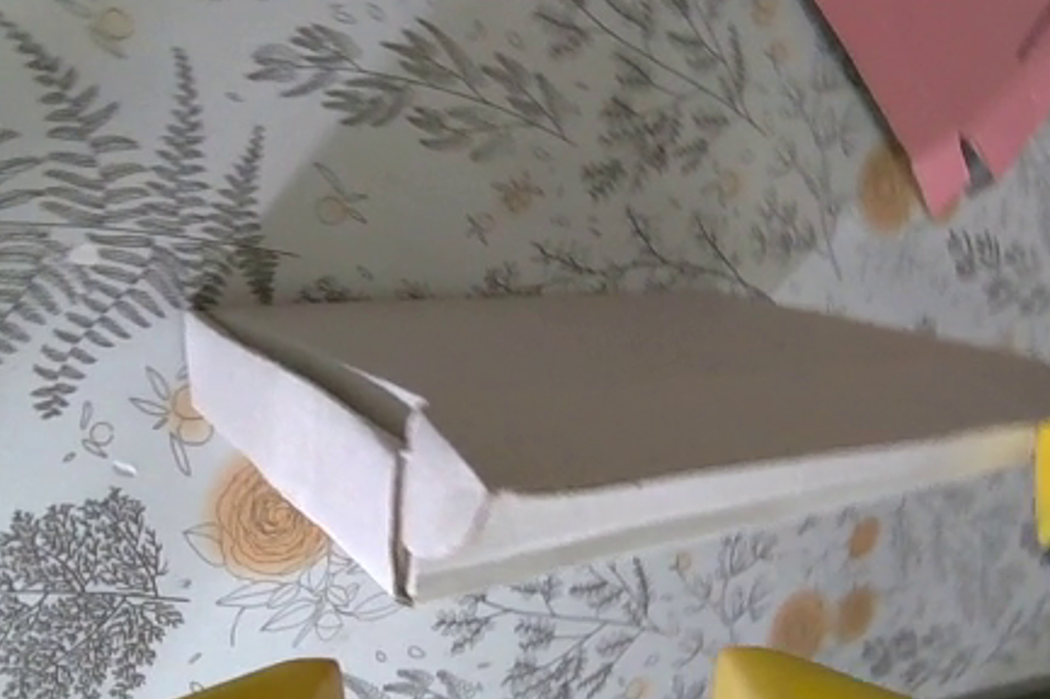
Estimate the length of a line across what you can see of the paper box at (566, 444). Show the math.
Physical size ≈ 18.6 cm
Edges: (246, 455), (1034, 429)
Size in the image = √((1034 - 246)² + (455 - 429)²) = 788 px
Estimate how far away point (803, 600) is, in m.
0.430
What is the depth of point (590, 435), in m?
0.163
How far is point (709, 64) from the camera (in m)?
0.343
